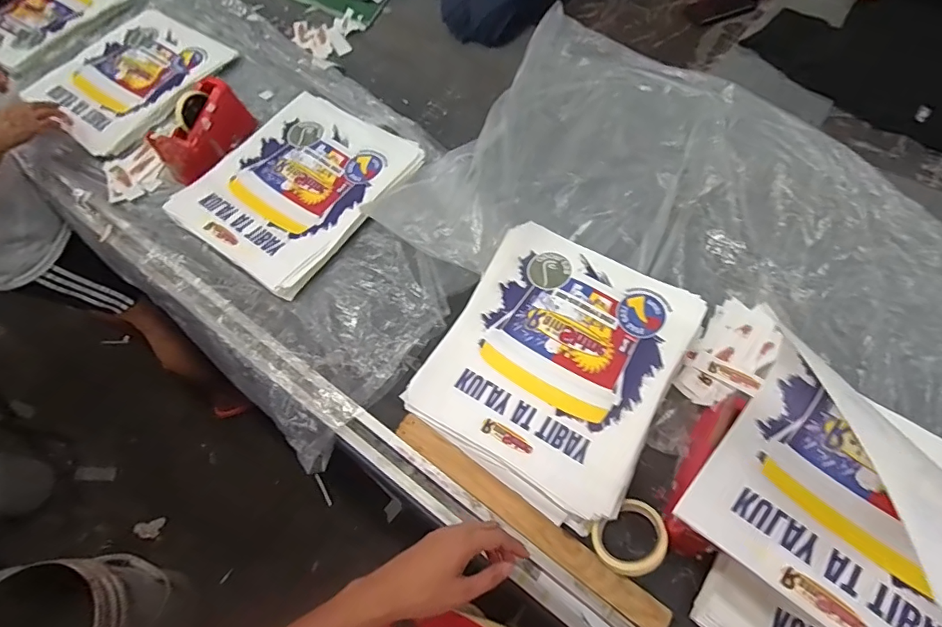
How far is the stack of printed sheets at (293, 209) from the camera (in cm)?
96.7
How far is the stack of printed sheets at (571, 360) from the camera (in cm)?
75.7
